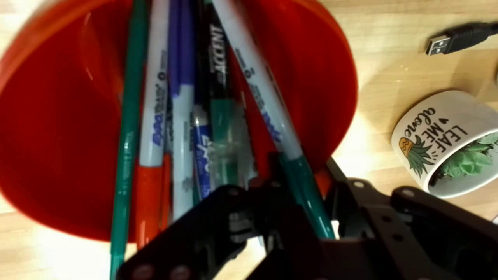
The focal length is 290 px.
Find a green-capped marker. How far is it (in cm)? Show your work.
Location: (260, 89)
Edge pixels: (265, 122), (288, 113)
Size in pixels = √((288 − 265)² + (122 − 113)²) = 25 px
Real size ≈ 1.2 cm
Distance from the camera = focal length × real size ÷ size in pixels = 290 × 1.2 ÷ 25 = 13.9 cm
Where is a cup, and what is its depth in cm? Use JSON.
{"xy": [50, 155], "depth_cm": 14.2}
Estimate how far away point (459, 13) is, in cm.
19.4
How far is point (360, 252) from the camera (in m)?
0.089
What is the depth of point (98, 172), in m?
0.159
